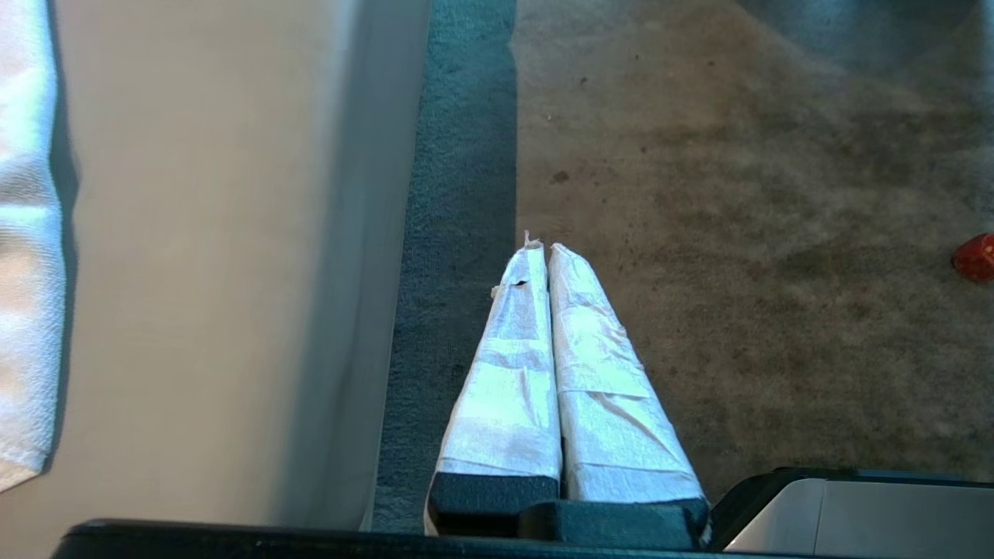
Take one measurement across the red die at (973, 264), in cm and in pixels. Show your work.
Physical size ≈ 5.9 cm
Edges: (973, 238), (973, 280)
Apparent size = 280 − 238 = 42 px
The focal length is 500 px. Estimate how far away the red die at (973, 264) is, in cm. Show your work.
Depth = focal length × physical size / apparent size = 500 × 5.9 / 42 = 70.2 cm
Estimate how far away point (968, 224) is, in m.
0.735
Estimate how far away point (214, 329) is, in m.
0.257
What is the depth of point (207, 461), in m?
0.240
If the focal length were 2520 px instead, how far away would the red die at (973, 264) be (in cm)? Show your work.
Depth = focal length × physical size / apparent size = 2520 × 5.9 / 42 = 354.0 cm
